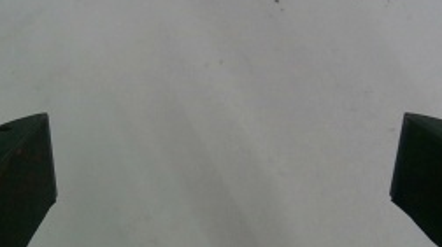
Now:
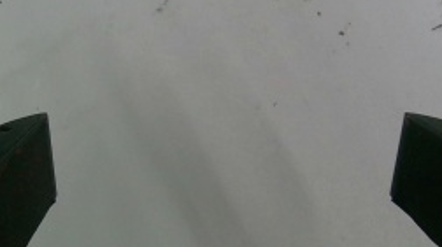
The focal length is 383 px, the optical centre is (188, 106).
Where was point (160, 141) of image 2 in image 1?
[122, 96]
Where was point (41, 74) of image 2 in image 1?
[16, 43]
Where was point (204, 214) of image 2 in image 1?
[161, 158]
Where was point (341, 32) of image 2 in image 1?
[276, 0]
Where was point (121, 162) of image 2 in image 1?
[89, 116]
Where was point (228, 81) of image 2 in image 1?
[181, 44]
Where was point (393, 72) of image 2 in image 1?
[321, 32]
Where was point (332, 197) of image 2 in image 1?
[272, 139]
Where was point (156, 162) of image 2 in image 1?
[119, 115]
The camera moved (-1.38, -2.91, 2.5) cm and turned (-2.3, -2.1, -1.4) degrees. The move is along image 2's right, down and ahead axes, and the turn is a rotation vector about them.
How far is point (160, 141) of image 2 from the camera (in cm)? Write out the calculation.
In image 1: (122, 96)
Lens distortion: small
With the camera's turn undone = (122, 96) rotated by (2.3, 2.1, 1.4) degrees = (137, 79)
Parallax in y = 79 - 141 = -62 px
Pixels from centre = 79 - 106 = -27 px
Depth = (focal length * move down - pixels from centre * move ahead) / parallax = (383 * (-2.91) - (-27) * 2.5) / (-62) = (-1114.53 - (-67.5)) / (-62) = -1047.03 / (-62) = 16.9 cm
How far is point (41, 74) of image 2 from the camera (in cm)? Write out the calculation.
In image 1: (16, 43)
Lens distortion: small
With the camera's turn undone = (16, 43) rotated by (2.3, 2.1, 1.4) degrees = (33, 24)
Parallax in y = 24 - 74 = -50 px
Pixels from centre = 24 - 106 = -82 px
Depth = (focal length * move down - pixels from centre * move ahead) / parallax = (383 * (-2.91) - (-82) * 2.5) / (-50) = (-1114.53 - (-205)) / (-50) = -909.53 / (-50) = 18.2 cm
